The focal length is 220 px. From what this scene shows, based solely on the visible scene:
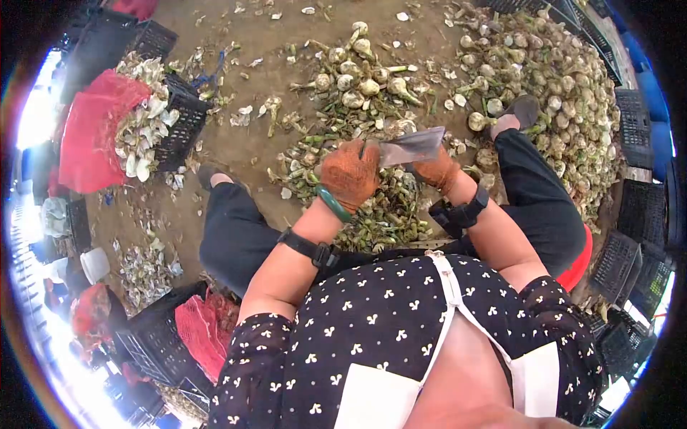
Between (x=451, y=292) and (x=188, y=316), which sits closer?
(x=451, y=292)

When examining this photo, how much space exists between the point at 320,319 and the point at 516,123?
2.131 ft

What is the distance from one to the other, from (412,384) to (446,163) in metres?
0.273

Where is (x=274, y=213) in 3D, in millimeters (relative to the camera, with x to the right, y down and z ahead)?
(-222, 7, 666)

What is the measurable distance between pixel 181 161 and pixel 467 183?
2.913 ft

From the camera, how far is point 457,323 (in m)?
0.152

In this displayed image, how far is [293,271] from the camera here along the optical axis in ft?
0.946

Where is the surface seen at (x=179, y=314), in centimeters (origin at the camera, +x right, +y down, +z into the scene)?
(-40.7, 25.3, 38.0)

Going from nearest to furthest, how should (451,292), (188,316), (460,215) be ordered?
(451,292)
(460,215)
(188,316)

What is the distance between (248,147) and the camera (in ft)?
2.068

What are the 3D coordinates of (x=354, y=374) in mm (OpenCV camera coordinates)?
(6, 114, 123)

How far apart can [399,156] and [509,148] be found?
349 mm

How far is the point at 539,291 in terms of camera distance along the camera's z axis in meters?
0.161

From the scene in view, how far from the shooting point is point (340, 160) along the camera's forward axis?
29.9 cm

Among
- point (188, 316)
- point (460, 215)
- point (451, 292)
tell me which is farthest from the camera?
point (188, 316)

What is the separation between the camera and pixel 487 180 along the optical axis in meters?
0.534

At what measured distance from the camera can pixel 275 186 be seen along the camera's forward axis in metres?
0.634

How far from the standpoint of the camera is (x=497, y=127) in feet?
1.483

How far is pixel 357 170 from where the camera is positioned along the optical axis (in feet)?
0.954

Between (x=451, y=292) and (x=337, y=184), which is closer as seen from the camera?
(x=451, y=292)

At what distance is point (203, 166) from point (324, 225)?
2.004 ft

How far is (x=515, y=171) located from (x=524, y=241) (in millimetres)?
233
